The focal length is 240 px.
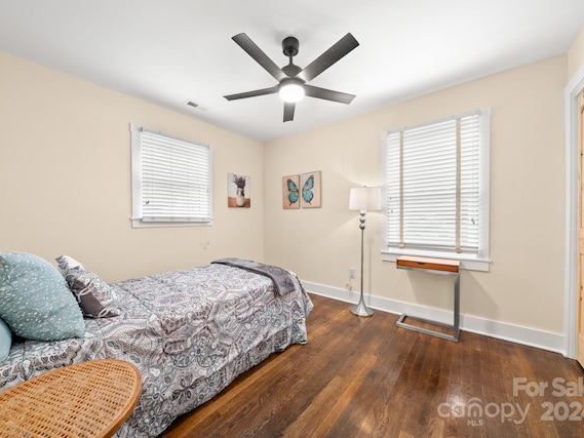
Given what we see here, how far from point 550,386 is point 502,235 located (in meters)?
1.26

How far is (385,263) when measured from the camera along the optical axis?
10.3 feet

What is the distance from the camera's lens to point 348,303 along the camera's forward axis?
11.2 ft

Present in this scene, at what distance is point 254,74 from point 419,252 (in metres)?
2.68

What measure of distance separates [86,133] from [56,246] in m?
1.17

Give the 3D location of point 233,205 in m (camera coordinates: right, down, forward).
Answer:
(-0.96, -0.22, 3.93)

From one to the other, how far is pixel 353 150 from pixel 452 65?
53.9 inches

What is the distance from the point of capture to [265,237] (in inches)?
176

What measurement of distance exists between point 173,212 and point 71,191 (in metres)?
1.04

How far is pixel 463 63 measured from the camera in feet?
7.33

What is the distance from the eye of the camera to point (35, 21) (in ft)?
5.68

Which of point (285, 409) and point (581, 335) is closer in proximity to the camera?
point (285, 409)

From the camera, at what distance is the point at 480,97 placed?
8.11 feet

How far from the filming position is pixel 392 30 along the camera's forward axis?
1.84 meters

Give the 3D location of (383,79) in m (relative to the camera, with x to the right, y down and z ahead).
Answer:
(0.95, -1.45, 2.50)

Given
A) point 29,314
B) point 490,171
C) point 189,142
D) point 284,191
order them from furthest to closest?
point 284,191 → point 189,142 → point 490,171 → point 29,314

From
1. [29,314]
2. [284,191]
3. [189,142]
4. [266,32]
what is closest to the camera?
[29,314]

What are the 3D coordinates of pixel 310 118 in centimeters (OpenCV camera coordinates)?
(27, -145, 346)

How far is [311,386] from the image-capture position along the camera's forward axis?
1.77 metres

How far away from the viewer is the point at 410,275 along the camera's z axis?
2.92 meters

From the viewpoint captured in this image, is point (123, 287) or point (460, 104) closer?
point (123, 287)

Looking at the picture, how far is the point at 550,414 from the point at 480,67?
2.78 metres

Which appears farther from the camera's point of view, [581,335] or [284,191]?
[284,191]
